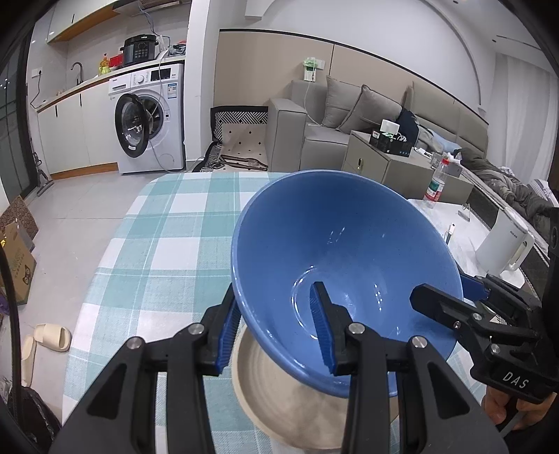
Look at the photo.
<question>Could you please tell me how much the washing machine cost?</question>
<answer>I'm sorry, but the price of the washing machine can't be told from this photo.</answer>
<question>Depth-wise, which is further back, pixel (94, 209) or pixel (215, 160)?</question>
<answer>pixel (215, 160)</answer>
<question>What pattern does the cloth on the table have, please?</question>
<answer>A checked pattern.</answer>
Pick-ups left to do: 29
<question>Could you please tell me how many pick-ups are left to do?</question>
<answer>There are 29 pick-ups left to do.</answer>
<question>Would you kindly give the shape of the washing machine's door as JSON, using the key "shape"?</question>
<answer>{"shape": "round"}</answer>
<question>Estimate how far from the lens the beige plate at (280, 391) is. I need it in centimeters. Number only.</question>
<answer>17.4</answer>
